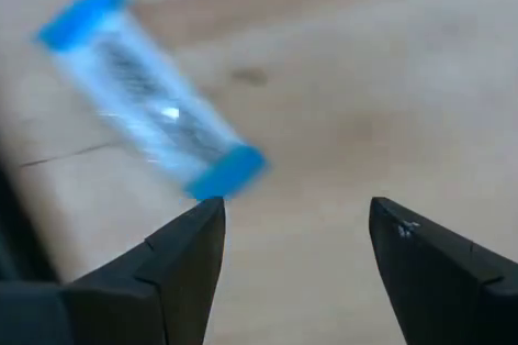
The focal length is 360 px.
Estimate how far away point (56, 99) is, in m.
0.15
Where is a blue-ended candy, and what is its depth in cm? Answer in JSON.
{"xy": [148, 97], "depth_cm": 14.6}
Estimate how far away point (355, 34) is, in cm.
13.6
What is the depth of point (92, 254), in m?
0.17
